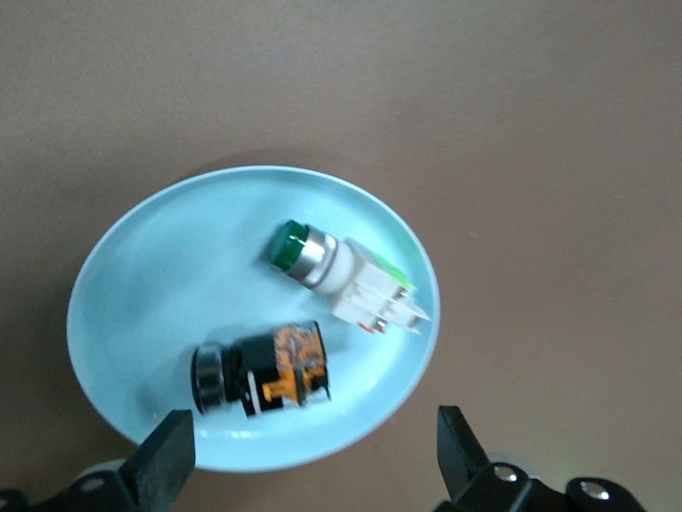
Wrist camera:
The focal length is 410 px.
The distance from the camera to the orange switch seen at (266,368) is 20.5 cm.
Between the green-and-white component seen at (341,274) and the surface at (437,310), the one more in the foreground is the green-and-white component seen at (341,274).
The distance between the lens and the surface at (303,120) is 18.9 cm.
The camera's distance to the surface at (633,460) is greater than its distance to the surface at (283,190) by 18.1 cm.
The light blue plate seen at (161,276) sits 20.1 cm from the camera.
